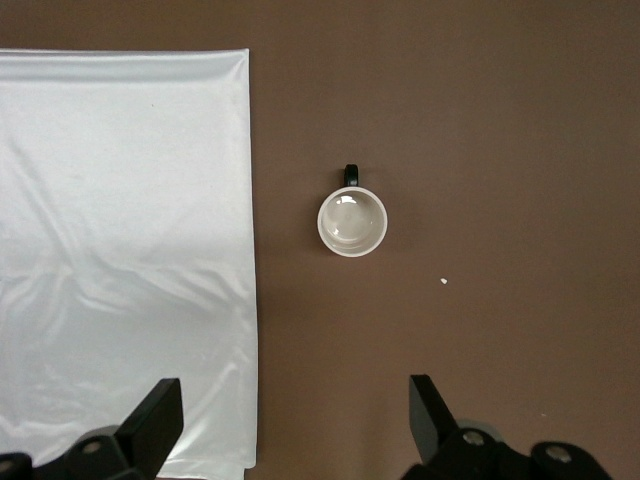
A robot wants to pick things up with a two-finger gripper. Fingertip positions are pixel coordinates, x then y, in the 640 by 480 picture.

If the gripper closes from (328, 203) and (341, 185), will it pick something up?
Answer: No

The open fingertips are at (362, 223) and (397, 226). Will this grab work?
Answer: Yes

